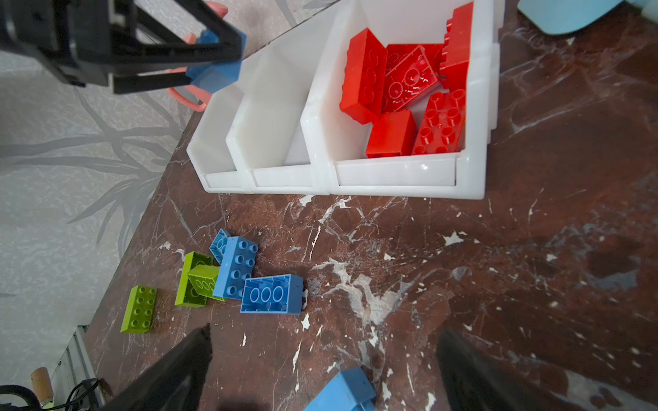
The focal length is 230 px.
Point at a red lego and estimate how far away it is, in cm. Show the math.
Pixel: (366, 52)
Edges: (345, 73), (384, 79)
Size in the image = sqrt((384 - 345)^2 + (79 - 73)^2) = 39 px
True size ≈ 3.5 cm
Distance from the camera = focal length * true size / size in the image = 230 * 3.5 / 39 = 20.6 cm
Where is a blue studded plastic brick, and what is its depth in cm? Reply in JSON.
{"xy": [272, 294], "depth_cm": 22.0}
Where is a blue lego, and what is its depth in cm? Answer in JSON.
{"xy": [348, 393], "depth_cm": 14.4}
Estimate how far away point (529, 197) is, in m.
0.153
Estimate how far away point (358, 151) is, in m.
0.235
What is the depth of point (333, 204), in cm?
24.7
